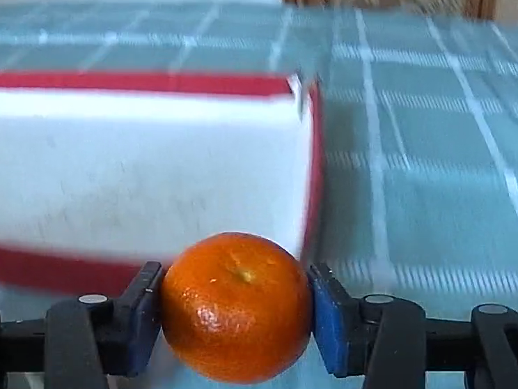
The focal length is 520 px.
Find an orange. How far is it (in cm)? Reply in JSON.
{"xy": [234, 297], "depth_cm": 11.9}
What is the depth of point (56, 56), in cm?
50.9
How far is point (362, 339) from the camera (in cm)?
9.3
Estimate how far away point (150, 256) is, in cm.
25.0
